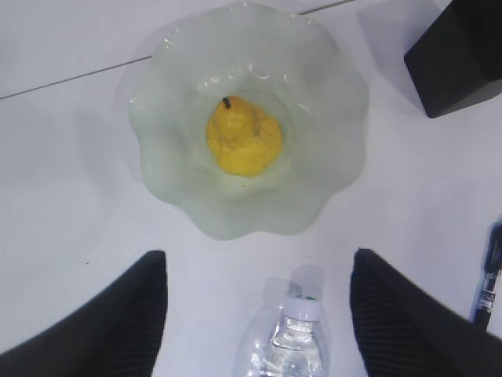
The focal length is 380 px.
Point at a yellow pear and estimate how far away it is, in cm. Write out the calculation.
Position in the image: (243, 140)
Endpoints: (209, 120), (276, 158)
Apparent size = sqrt((276 - 209)^2 + (158 - 120)^2) = 77 px
Physical size ≈ 7.0 cm
Distance = focal length * physical size / apparent size = 380 * 7.0 / 77 = 34.5 cm
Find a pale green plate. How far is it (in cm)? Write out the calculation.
Position in the image: (314, 189)
Endpoints: (155, 49), (342, 188)
Apparent size = sqrt((342 - 155)^2 + (188 - 49)^2) = 233 px
Physical size ≈ 21.0 cm
Distance = focal length * physical size / apparent size = 380 * 21.0 / 233 = 34.2 cm
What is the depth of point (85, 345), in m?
0.071
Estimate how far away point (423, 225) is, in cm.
38.6
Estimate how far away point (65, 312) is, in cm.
37.8
